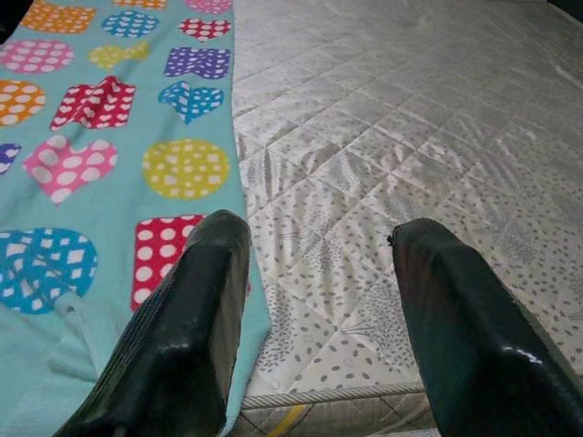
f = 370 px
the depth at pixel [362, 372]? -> approx. 40.8 centimetres
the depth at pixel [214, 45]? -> approx. 88.3 centimetres
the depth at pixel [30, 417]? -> approx. 33.4 centimetres
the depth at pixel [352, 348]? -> approx. 42.6 centimetres
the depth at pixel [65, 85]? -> approx. 69.6 centimetres
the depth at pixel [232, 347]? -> approx. 7.5 centimetres
